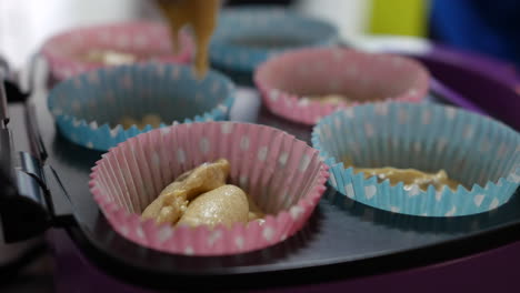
dist the blue polka dot cupcake liner at x=137, y=100 to the paper cupcake liner at x=192, y=147? A rough figure will do. Reply in plain English.
I get 7 centimeters.
Report the depth value at the blue polka dot cupcake liner at x=137, y=100. A rough figure will do. Reply in plain English.
I'd estimate 33 centimeters.
the paper cupcake liner at x=192, y=147 further than 17 centimeters from cam
Return a boolean.
true
What's the camera's distance to the spot at pixel x=196, y=104? A rough figure will do. Reply in plain English.
Roughly 32 centimeters from the viewpoint.
Let me know the depth of the spot at pixel x=386, y=135. A rough figure will do. Reply in plain English.
Its depth is about 30 centimeters.
